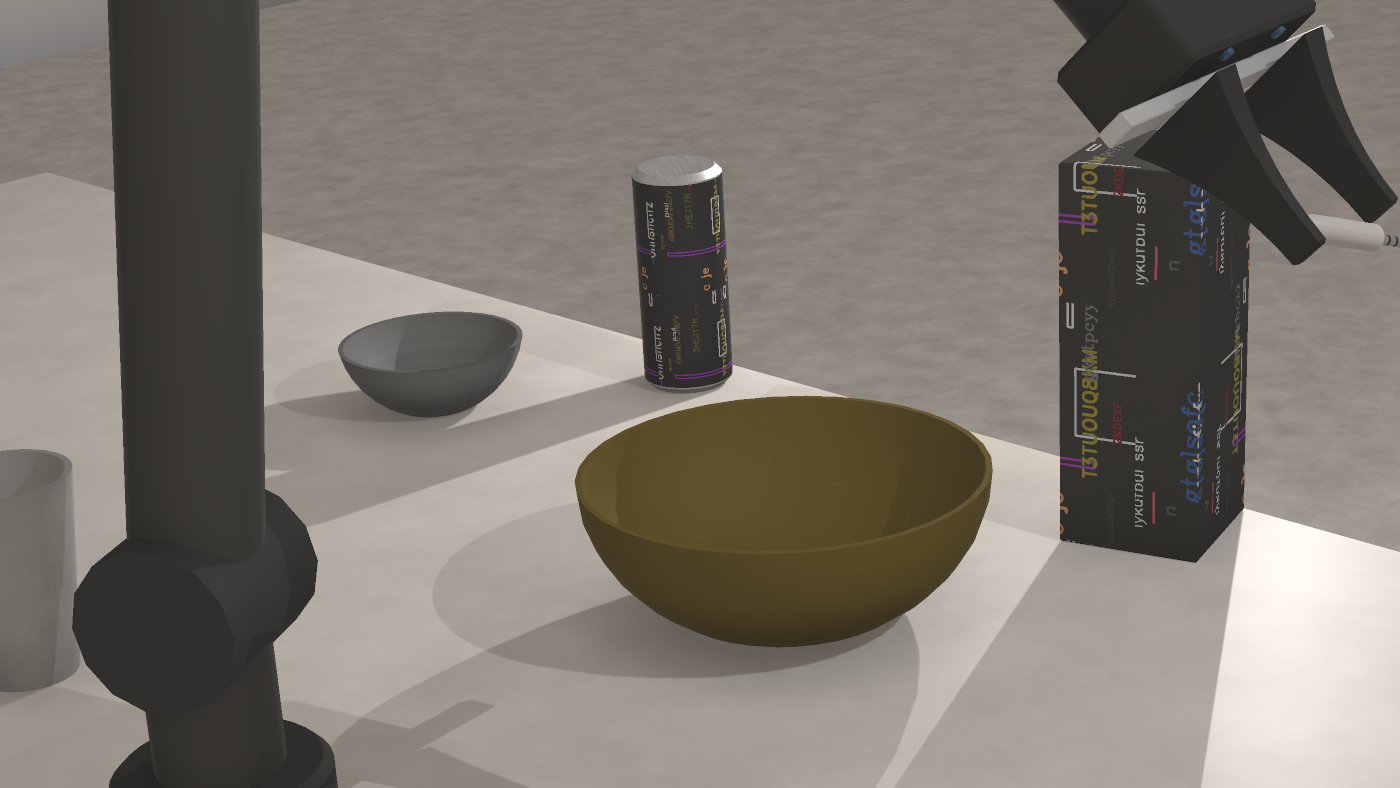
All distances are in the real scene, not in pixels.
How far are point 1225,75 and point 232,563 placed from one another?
0.418 metres

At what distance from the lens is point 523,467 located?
4.568ft

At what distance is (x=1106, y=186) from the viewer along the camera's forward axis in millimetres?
1183

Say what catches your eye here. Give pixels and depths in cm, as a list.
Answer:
- can [682, 273]: 146.0 cm
- box [1149, 355]: 120.0 cm

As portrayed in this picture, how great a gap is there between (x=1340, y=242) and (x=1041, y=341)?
2988 mm

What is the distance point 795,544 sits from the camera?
1252mm

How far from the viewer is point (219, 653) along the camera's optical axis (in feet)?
3.105

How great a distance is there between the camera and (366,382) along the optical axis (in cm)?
145.3

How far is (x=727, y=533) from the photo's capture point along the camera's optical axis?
4.110 feet

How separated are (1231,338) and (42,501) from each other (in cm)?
57.1

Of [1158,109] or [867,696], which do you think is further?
[867,696]

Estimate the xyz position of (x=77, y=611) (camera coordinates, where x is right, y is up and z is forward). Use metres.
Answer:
(-0.238, -0.083, 0.959)

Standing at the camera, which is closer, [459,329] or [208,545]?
[208,545]

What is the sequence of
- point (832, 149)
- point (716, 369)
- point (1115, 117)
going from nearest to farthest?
point (1115, 117) → point (716, 369) → point (832, 149)

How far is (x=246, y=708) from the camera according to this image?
38.64 inches

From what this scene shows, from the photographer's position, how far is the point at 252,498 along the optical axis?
95.9 cm

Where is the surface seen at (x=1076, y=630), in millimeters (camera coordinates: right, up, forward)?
(175, -110, 1163)

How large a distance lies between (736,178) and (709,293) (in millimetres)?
3281
